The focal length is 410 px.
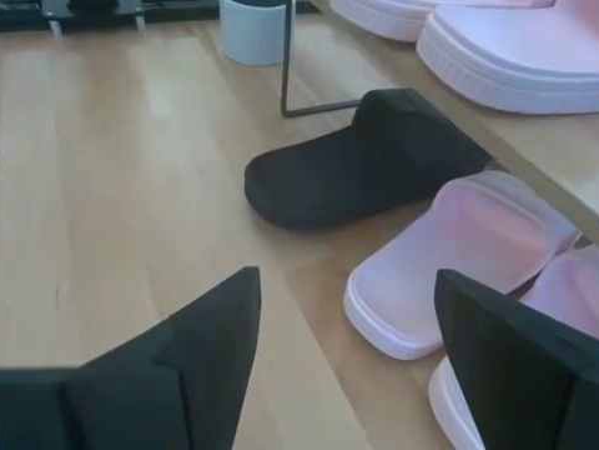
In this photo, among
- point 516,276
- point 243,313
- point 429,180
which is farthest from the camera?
point 429,180

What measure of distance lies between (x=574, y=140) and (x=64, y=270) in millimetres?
346

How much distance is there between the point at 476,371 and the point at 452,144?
0.323 m

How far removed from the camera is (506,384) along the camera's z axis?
72 mm

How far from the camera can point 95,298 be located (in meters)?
0.294

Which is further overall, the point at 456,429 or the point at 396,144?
the point at 396,144

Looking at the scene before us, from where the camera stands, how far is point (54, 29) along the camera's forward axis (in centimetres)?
56.7

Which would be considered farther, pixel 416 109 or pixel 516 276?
pixel 416 109

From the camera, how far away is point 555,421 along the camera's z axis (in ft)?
0.196

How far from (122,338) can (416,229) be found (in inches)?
9.14

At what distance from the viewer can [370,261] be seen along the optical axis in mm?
294

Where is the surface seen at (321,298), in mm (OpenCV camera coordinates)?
(17, 55, 305)

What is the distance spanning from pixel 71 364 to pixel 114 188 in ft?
0.553

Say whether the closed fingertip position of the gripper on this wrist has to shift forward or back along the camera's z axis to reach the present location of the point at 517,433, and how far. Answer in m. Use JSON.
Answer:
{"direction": "back", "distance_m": 0.039}

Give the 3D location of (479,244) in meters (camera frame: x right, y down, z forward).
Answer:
(0.148, 0.016, 0.323)

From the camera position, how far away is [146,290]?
0.988 feet

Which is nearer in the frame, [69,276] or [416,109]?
[69,276]

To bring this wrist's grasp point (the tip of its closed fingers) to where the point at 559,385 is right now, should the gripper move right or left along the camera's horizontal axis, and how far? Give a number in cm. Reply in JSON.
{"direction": "right", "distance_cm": 2.5}

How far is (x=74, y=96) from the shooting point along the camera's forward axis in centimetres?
47.2

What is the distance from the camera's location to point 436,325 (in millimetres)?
269

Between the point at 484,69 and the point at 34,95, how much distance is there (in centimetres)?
48.7

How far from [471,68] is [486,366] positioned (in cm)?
17.2

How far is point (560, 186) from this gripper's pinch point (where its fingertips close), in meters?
0.129

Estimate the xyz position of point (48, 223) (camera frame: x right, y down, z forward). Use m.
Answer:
(-0.209, -0.002, 0.339)

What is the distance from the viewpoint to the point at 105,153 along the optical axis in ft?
1.330

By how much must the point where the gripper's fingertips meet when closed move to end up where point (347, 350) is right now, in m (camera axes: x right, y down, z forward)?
(0.019, 0.069, 0.168)

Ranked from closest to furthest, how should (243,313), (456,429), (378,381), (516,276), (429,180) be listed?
(243,313), (456,429), (378,381), (516,276), (429,180)
